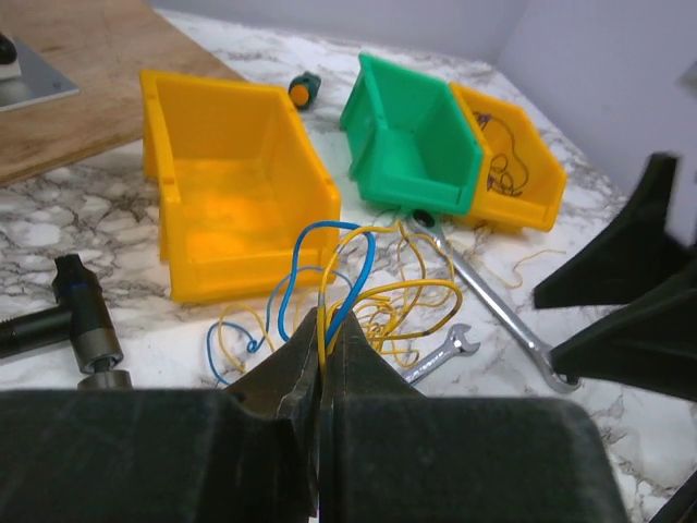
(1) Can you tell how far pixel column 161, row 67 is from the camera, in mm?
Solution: 443
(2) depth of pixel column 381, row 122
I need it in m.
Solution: 0.402
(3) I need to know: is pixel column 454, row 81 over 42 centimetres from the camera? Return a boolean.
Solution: True
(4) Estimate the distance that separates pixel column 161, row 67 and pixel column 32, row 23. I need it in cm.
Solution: 11.8
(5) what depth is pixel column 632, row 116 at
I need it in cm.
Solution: 71.7
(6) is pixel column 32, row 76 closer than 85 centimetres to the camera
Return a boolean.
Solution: True
